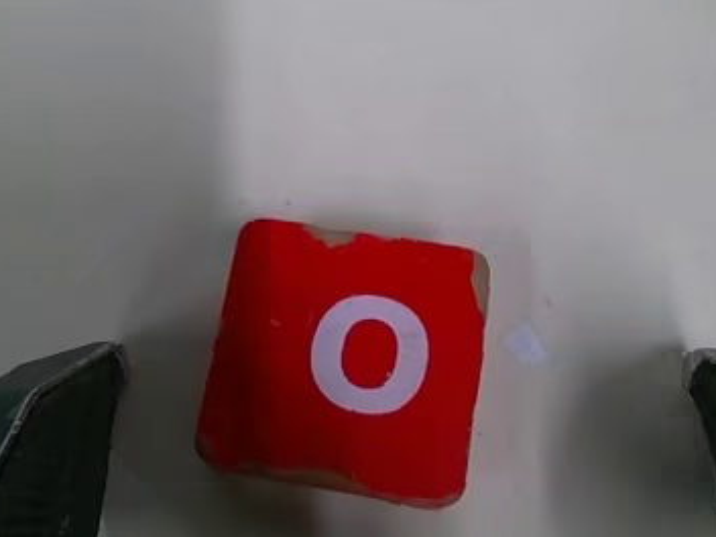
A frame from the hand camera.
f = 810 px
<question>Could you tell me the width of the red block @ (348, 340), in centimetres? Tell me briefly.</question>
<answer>Edge to edge, the red block @ (348, 340) spans 3.1 centimetres.</answer>
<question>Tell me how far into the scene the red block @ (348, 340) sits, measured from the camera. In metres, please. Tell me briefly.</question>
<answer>From where the picture was taken, the red block @ (348, 340) is about 0.095 metres away.</answer>
